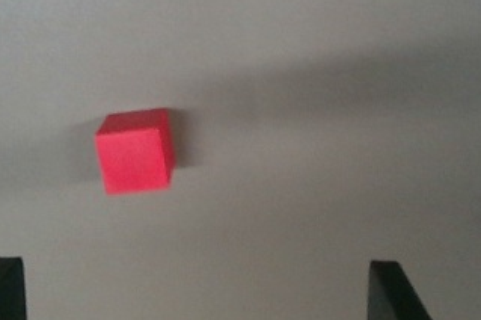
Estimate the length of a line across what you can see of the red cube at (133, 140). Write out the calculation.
Actual size ≈ 4.5 cm
Edges: (130, 111), (140, 191)
Apparent size = √((140 − 130)² + (191 − 111)²) = 81 px
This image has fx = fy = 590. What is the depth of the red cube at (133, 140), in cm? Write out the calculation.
Depth = focal length × actual size ÷ apparent size = 590 × 4.5 ÷ 81 = 32.8 cm
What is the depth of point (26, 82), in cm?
33.3
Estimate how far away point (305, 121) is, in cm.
33.5
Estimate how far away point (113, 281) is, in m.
0.365
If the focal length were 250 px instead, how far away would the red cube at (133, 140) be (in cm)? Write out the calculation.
Depth = focal length × actual size ÷ apparent size = 250 × 4.5 ÷ 81 = 13.9 cm
